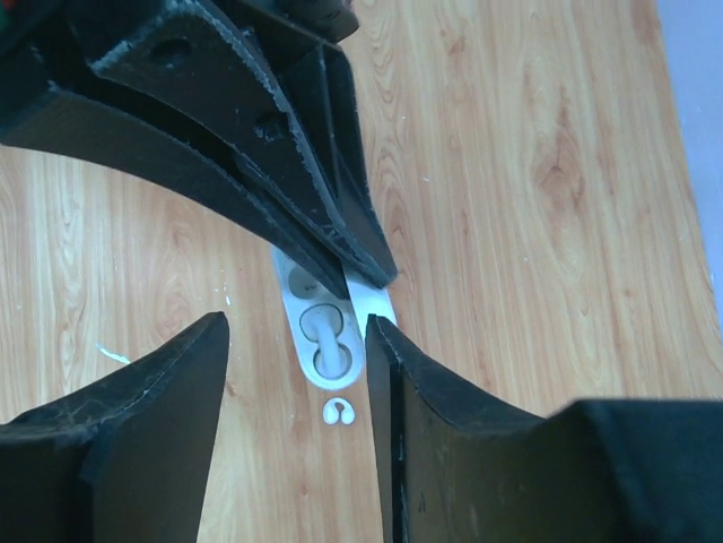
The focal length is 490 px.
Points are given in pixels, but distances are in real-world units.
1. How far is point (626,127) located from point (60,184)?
56.2 centimetres
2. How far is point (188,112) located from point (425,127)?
41.1 centimetres
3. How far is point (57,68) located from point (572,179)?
51.2 centimetres
